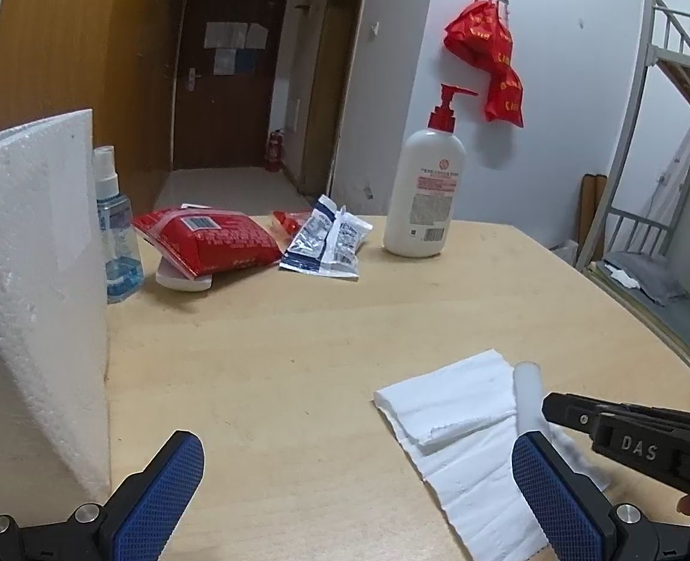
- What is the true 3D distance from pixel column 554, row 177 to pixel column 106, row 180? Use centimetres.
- My estimate is 225.5cm.
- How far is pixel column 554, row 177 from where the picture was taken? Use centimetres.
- Roughly 190.0cm.
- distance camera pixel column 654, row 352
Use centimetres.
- Roughly 32.4cm.
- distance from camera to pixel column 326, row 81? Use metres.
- Its depth is about 2.628m.
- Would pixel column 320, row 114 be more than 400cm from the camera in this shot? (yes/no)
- No.
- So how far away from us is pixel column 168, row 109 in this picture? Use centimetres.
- Around 297.7cm.
